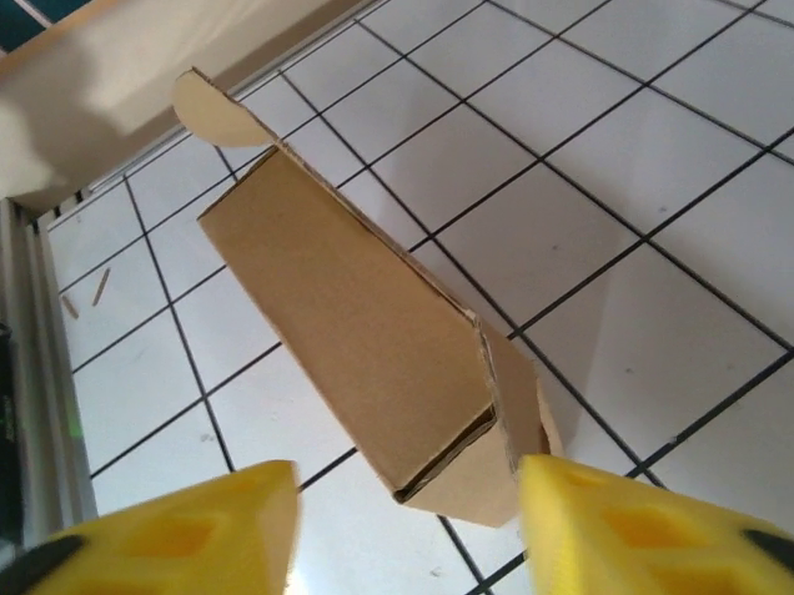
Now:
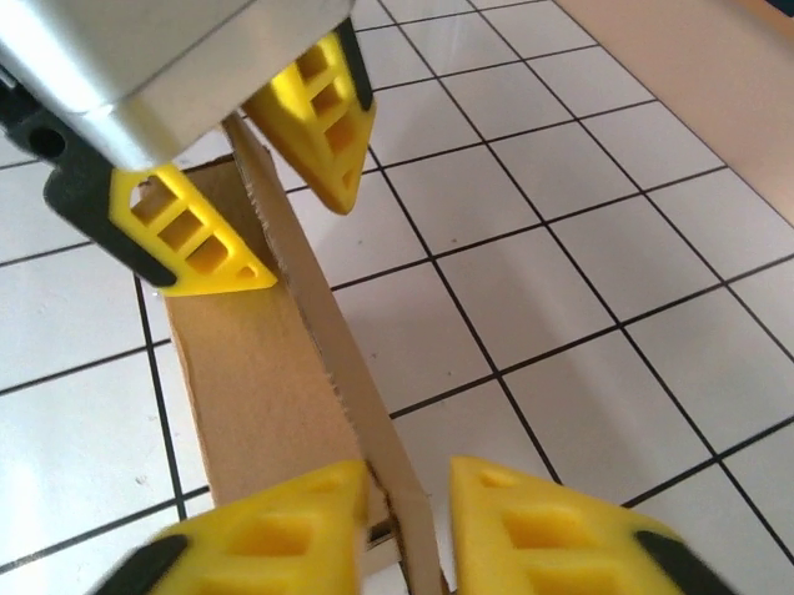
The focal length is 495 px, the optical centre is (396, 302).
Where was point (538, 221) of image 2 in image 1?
[757, 150]
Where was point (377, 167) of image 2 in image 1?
[536, 159]
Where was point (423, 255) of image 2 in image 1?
[633, 238]
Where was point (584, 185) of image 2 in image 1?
out of view
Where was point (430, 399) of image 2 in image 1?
[720, 405]
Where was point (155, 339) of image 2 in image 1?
hidden
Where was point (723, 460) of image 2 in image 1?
out of view
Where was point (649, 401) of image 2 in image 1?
out of view
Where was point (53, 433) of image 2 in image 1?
[333, 540]
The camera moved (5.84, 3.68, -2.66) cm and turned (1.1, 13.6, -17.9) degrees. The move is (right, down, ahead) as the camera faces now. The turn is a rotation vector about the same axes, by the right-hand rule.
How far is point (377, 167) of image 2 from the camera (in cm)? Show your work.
Same point in image 1: (536, 159)
Lens distortion: small
Without the rotation = (536, 159) rotated by (-1.1, -13.6, 17.9) degrees = (450, 205)
Shift in x = 450 - 377 = 73 px
Pixels from centre = 450 - 396 = 54 px
Depth = (focal length * move right - pixels from centre * move ahead) / shift = (495 * 5.84 - 54 * (-2.66)) / 73 = (2890.8 - (-143.64)) / 73 = 3034.44 / 73 = 41.6 cm
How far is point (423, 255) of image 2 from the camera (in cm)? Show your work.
Same point in image 1: (633, 238)
Lens distortion: small
Without the rotation = (633, 238) rotated by (-1.1, -13.6, 17.9) degrees = (508, 305)
Shift in x = 508 - 423 = 85 px
Pixels from centre = 508 - 396 = 112 px
Depth = (focal length * move right - pixels from centre * move ahead) / shift = (495 * 5.84 - 112 * (-2.66)) / 85 = (2890.8 - (-297.92)) / 85 = 3188.72 / 85 = 37.5 cm
